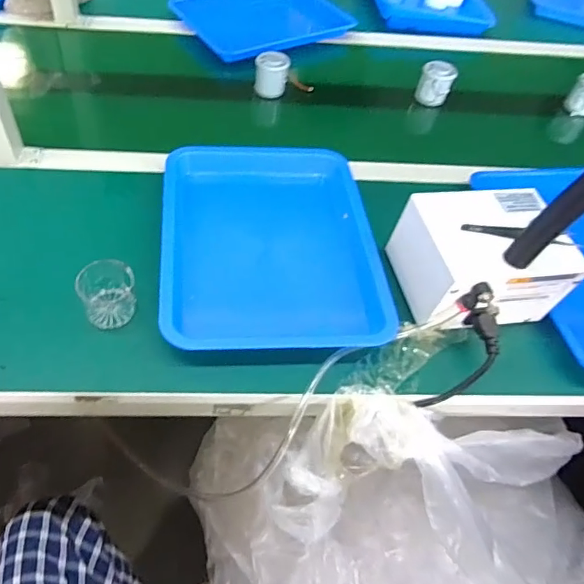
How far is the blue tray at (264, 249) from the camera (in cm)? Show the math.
Endpoints: (158, 312), (398, 312)
Real size ≈ 30.6 cm
Size in the image = 398 − 158 = 240 px
Focal length ≈ 490 px
Depth = focal length × real size / size in the image = 490 × 30.6 / 240 = 62.5 cm
